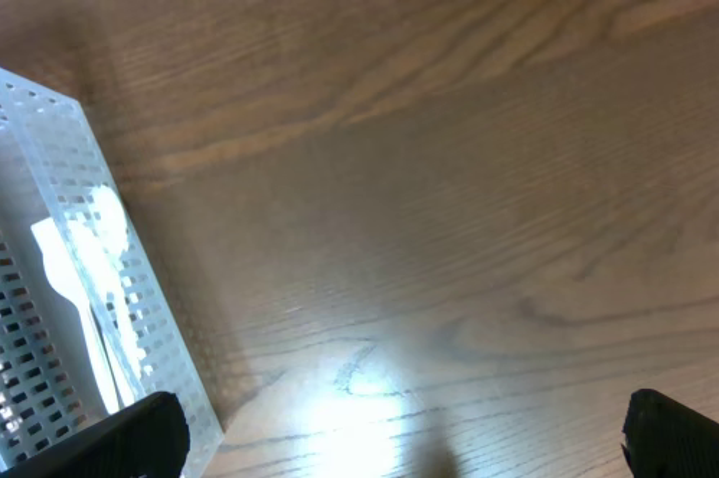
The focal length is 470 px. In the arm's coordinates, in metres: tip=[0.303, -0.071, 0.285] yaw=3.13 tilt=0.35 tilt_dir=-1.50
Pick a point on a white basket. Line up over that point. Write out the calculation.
White basket: at (59, 187)
Spot straight below the gripper: (408, 268)
Gap right in the image ≈ -0.237 m
Gap up in the image ≈ 0.063 m
Image right, in the arm's axes = (cos(yaw), sin(yaw)) = (cos(3.13), sin(3.13)) = (-1.000, 0.012)
Image up, in the arm's axes = (-sin(yaw), cos(yaw)) = (-0.012, -1.000)
Move = gap right × image right + gap up × image up = -0.237 × (-1.000, 0.012) + 0.063 × (-0.012, -1.000) = (0.236, -0.066) m
New position = tip + move = (0.303, -0.071) + (0.236, -0.066) = (0.539, -0.137) m
Length of the move = √(0.236² + (-0.066)²) = 0.245 m
Already lined up (within 0.02 m)? 0.245 ≥ 0.02, so no
